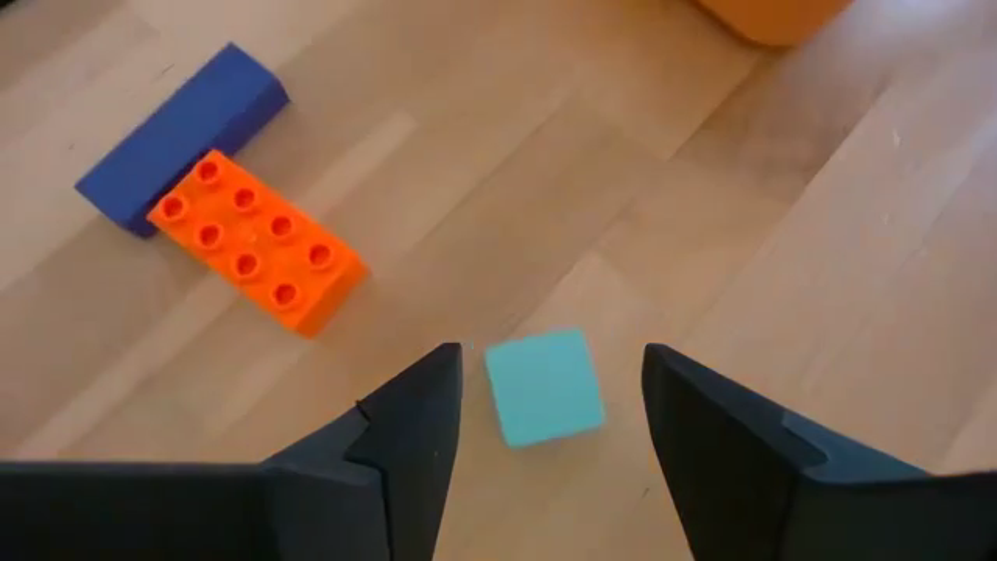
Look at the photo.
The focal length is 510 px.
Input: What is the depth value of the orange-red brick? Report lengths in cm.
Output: 16.7 cm
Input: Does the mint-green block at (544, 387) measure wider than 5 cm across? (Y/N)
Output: N
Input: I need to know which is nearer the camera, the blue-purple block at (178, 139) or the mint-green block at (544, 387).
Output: The mint-green block
